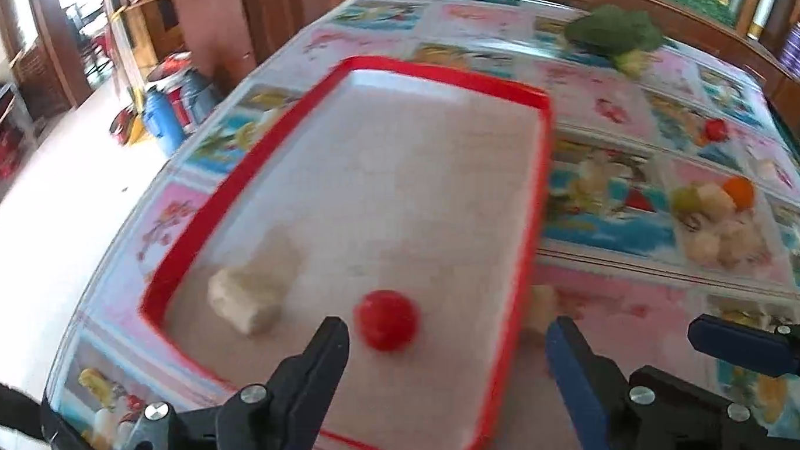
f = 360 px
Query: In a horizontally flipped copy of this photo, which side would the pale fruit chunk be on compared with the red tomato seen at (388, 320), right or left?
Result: Right
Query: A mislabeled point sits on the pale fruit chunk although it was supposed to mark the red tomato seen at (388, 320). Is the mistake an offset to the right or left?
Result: Left
